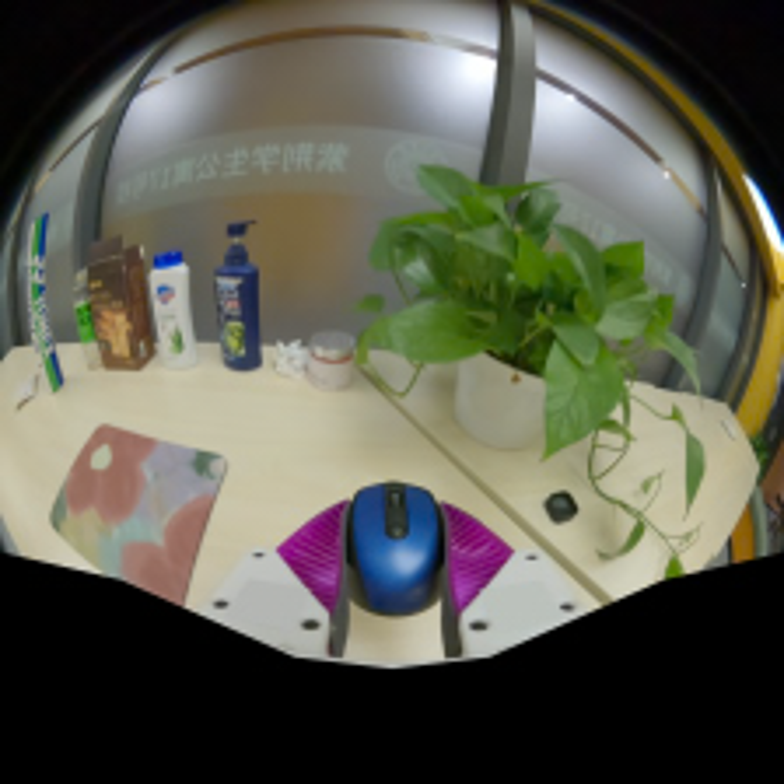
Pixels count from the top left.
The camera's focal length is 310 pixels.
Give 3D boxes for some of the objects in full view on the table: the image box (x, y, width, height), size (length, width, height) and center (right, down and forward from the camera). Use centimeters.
- small black square object: [546, 490, 32, 32], [4.1, 3.1, 2.1], [20.6, 14.3, 31.3] cm

